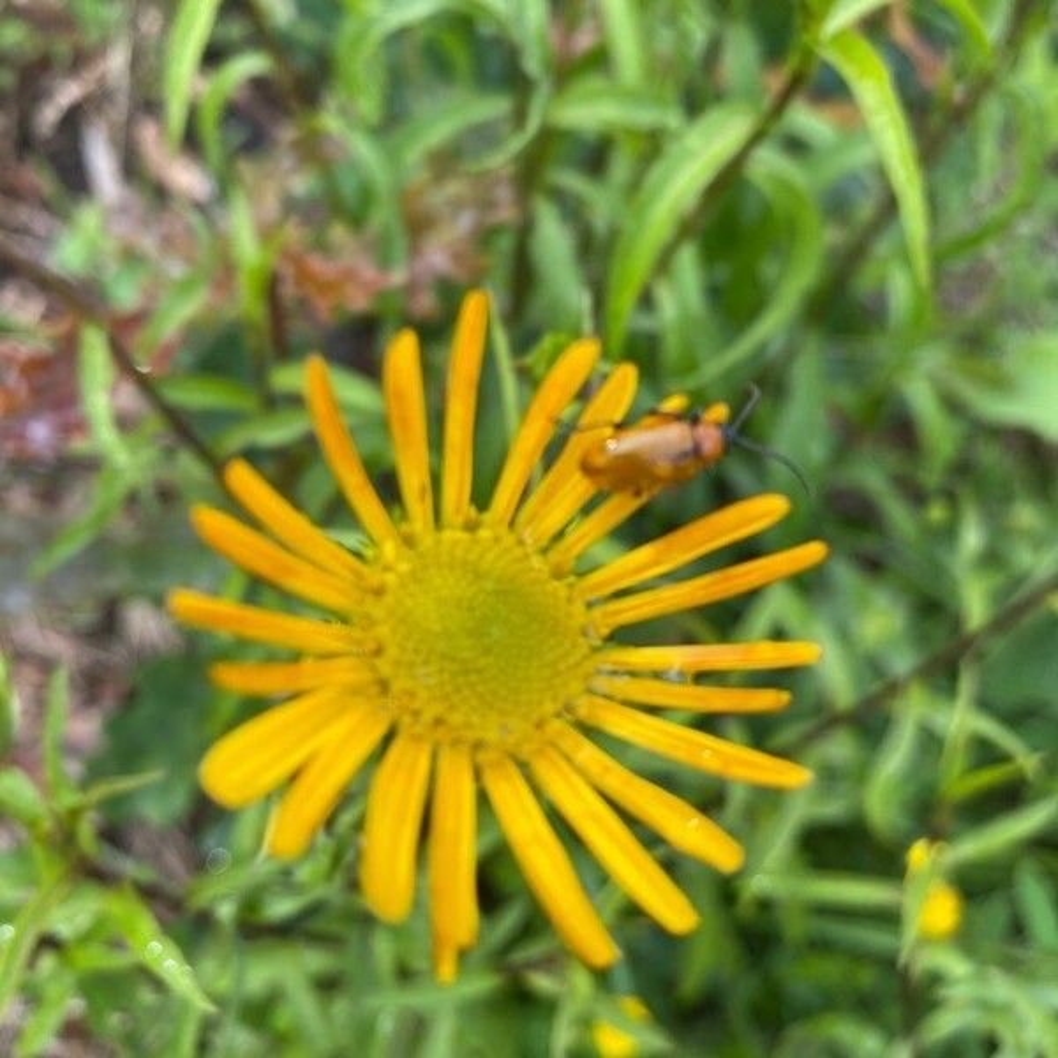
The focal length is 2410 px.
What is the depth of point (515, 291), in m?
0.22
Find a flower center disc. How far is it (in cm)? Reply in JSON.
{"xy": [480, 639], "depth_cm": 16.0}
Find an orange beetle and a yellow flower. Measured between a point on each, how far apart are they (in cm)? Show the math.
Orange beetle: pixel (670, 448), depth ≈ 15.3 cm
Yellow flower: pixel (482, 656), depth ≈ 15.9 cm
Gap in the image plane ≈ 1.8 cm
Depth gap = 15.9 - 15.3 = 0.6 cm
Straight-line distance = sqrt(gap in the image plane^2 + depth gap^2) = sqrt(1.8^2 + 0.6^2) = 1.9 cm
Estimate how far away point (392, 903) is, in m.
0.14
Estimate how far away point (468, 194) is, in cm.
22.1
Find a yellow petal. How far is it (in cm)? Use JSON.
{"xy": [462, 408], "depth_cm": 15.6}
